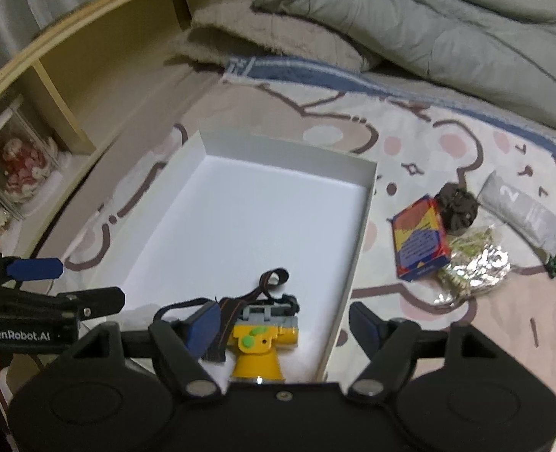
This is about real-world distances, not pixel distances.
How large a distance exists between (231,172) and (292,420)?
0.399m

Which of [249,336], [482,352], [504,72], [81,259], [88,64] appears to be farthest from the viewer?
[88,64]

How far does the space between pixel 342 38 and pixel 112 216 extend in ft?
1.923

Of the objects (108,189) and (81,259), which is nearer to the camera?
(81,259)

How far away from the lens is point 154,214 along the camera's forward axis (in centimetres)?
36.7

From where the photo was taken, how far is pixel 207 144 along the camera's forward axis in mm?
429

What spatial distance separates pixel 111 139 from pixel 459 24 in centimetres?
86.3

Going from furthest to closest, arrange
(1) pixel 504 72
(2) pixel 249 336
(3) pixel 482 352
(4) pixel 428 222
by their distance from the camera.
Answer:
1. (1) pixel 504 72
2. (4) pixel 428 222
3. (2) pixel 249 336
4. (3) pixel 482 352

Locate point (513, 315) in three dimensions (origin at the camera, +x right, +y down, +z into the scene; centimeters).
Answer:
(27.2, 10.1, 23.3)

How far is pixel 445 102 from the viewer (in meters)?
0.465

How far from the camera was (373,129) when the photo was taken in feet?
1.417

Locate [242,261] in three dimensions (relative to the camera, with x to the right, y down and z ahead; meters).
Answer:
(-0.042, 0.041, 0.334)

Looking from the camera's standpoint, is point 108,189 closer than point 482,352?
No

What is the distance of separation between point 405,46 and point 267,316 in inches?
23.40

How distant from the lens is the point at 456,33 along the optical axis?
0.450m

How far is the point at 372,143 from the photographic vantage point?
0.418 m

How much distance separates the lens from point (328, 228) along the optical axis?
0.348 metres

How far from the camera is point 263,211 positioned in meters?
0.372

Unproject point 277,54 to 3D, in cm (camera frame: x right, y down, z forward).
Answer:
(-0.4, -37.2, 53.7)

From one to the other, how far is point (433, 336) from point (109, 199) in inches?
17.75

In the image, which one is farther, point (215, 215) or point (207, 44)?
point (207, 44)

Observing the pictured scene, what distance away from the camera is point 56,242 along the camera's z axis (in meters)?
0.410

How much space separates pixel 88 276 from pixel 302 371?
0.302m
